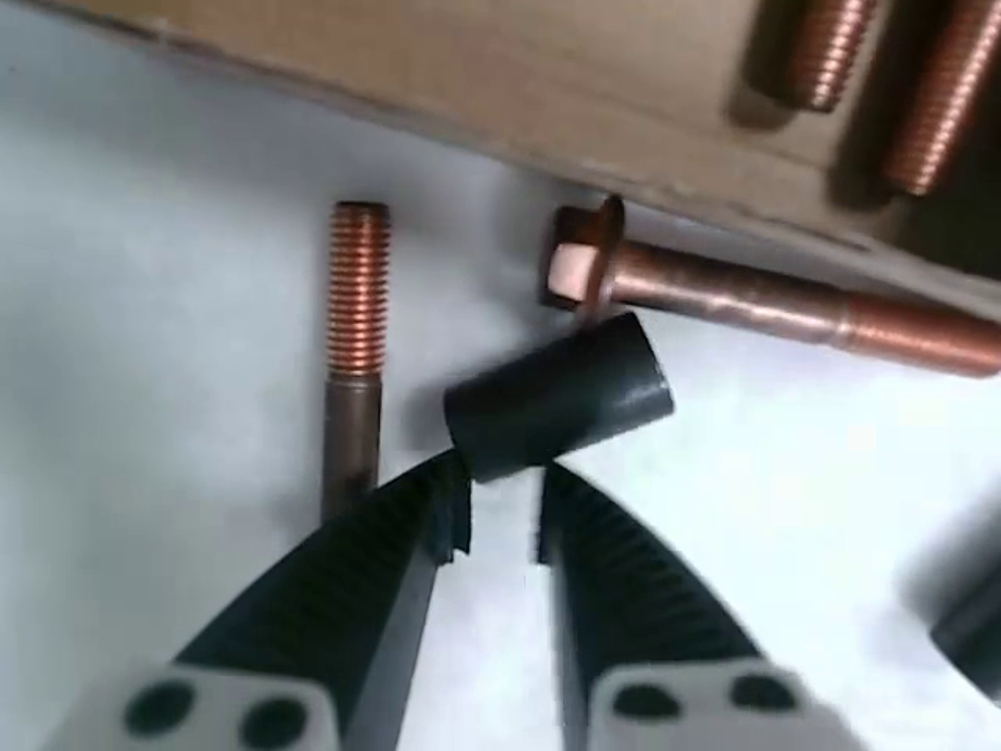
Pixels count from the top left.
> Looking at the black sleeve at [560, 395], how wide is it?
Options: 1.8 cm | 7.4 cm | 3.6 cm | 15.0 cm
1.8 cm
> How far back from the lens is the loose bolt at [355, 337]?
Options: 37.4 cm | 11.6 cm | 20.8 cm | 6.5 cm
11.6 cm
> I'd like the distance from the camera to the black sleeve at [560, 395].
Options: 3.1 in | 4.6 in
4.6 in
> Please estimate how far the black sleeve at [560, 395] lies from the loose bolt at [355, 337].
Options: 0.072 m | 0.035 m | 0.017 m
0.035 m
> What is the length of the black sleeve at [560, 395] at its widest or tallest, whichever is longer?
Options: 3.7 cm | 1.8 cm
3.7 cm
